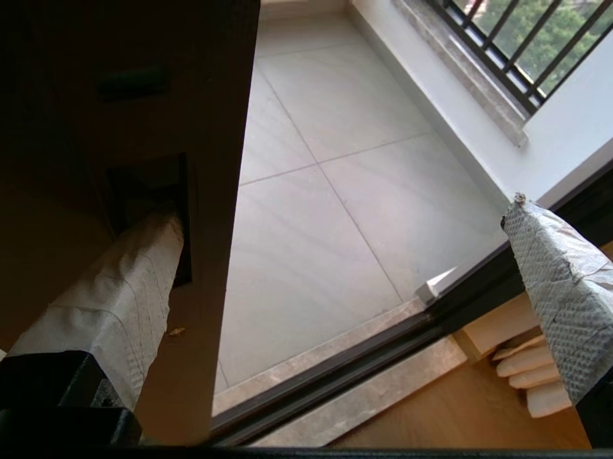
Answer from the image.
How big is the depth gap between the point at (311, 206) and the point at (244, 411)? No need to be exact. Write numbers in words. thirty-eight centimetres
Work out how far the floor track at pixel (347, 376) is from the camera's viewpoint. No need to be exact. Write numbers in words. one hundred fourteen centimetres
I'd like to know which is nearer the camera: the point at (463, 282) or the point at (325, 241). the point at (463, 282)
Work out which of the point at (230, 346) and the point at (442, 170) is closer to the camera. the point at (230, 346)
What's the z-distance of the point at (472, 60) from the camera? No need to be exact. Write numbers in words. one hundred fifty-six centimetres
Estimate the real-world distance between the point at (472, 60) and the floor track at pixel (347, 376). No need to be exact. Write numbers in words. one hundred twenty-five centimetres
